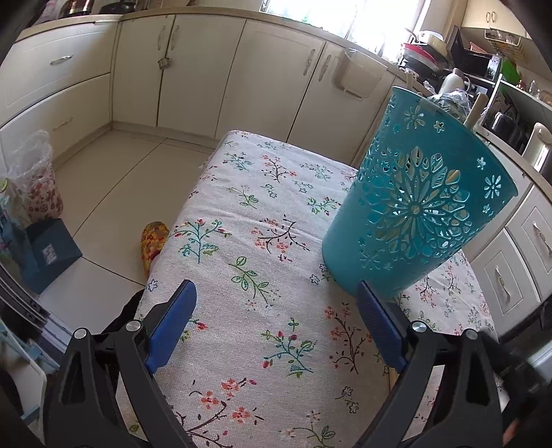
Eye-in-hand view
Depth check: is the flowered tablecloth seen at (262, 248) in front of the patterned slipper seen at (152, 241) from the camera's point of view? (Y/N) Y.
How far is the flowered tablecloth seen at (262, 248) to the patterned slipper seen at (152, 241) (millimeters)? 514 millimeters.
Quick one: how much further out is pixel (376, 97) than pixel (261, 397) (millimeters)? 703 millimeters.
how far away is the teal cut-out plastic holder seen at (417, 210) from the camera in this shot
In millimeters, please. 107 millimeters.
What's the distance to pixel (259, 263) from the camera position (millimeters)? 168 millimeters.
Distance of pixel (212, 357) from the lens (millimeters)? 105 millimeters.
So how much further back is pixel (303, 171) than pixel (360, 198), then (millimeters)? 152 millimeters.
